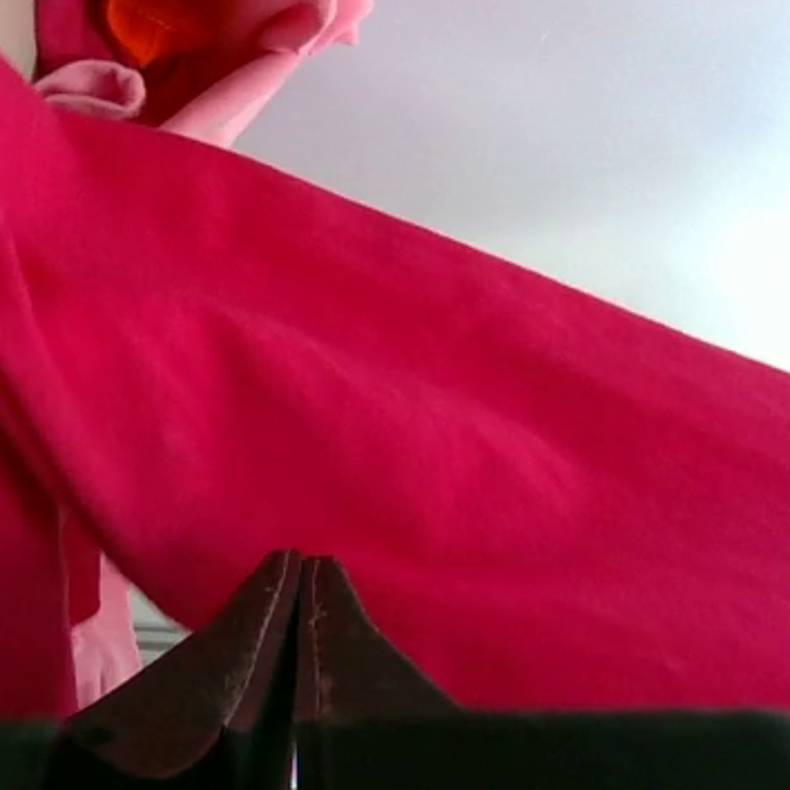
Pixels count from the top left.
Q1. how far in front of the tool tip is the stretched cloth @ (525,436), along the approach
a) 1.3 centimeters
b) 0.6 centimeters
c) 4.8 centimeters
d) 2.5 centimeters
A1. c

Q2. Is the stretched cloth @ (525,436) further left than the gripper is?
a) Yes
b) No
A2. b

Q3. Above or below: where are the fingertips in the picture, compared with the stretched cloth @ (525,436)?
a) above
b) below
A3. b

